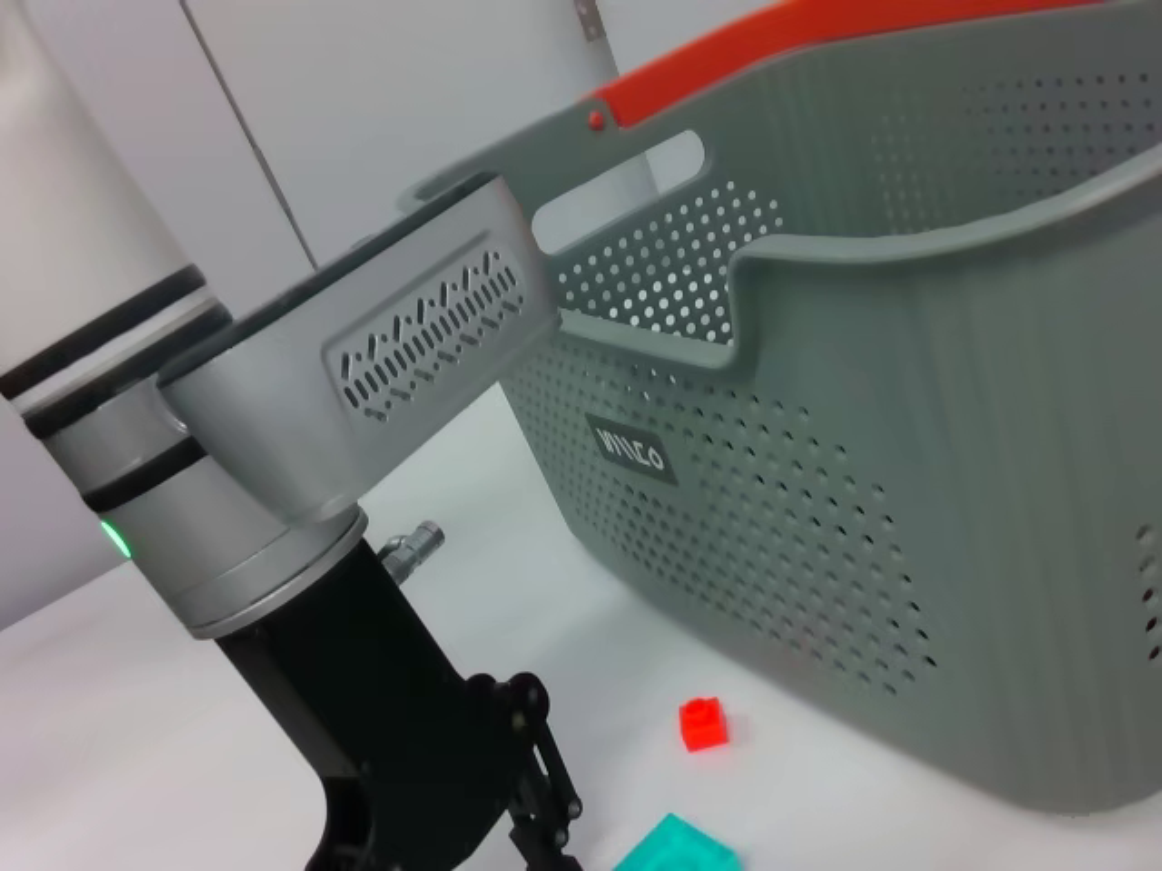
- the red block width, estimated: 1.8 cm
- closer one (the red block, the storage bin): the storage bin
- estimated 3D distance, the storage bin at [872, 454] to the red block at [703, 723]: 16.1 cm
